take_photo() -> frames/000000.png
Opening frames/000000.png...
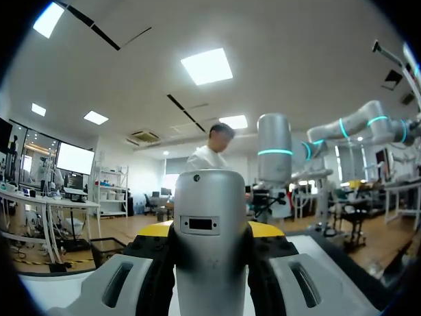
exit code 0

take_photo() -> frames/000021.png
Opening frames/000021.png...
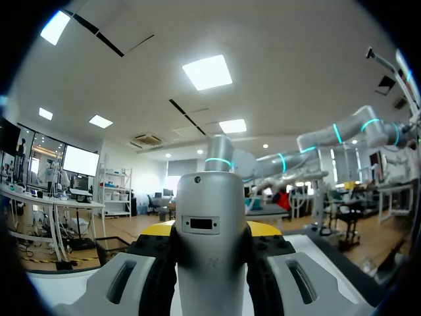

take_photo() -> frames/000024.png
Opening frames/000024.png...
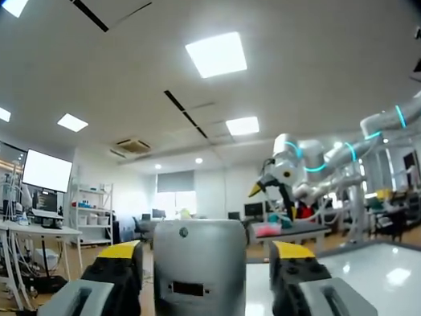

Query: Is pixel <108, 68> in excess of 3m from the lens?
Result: no
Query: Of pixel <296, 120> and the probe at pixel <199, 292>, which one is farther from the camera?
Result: pixel <296, 120>
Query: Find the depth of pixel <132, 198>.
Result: 5.25m
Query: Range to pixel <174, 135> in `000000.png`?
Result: 4.22m
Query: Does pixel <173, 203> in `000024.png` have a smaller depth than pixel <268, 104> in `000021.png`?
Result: no
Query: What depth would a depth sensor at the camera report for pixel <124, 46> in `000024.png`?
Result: 1.45m
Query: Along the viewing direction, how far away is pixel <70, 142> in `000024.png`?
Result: 3.33m
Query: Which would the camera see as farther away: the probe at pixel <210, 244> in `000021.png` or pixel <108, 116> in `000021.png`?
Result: pixel <108, 116> in `000021.png`
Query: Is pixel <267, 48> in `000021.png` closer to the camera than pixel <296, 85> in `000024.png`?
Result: yes
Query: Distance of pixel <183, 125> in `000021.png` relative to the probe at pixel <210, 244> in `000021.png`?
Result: 3.55m
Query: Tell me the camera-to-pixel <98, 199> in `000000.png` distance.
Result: 3.16m
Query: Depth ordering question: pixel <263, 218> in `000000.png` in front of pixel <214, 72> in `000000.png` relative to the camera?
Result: yes
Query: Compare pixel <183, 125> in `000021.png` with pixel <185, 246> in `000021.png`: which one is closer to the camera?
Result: pixel <185, 246> in `000021.png`
